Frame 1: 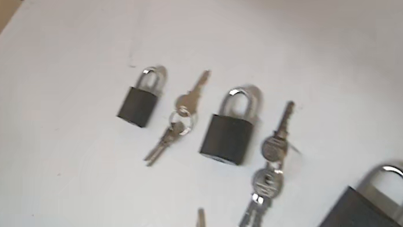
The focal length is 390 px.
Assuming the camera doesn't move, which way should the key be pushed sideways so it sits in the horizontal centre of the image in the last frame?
left
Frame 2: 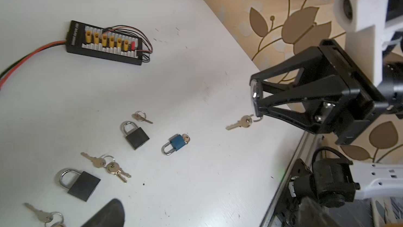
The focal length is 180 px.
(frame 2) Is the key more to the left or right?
left
